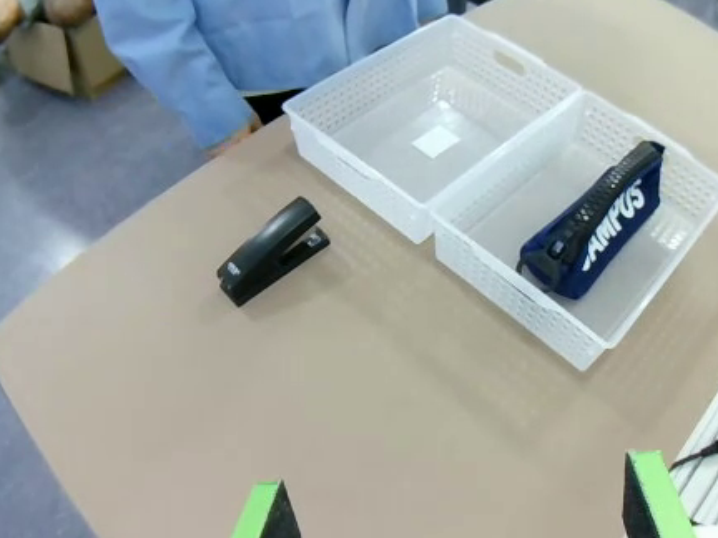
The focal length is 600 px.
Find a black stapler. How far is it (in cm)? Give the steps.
Pixel: (290, 236)
Opposite edges: (225, 291), (319, 216)
Apparent span = √((319 - 225)² + (291 - 216)²) = 120 px
Physical span ≈ 11.5 cm
Depth = focal length · physical span / apparent span = 600 · 11.5 / 120 = 57.5 cm
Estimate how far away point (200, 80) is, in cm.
65.3
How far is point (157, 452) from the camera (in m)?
0.496
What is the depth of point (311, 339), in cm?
56.6
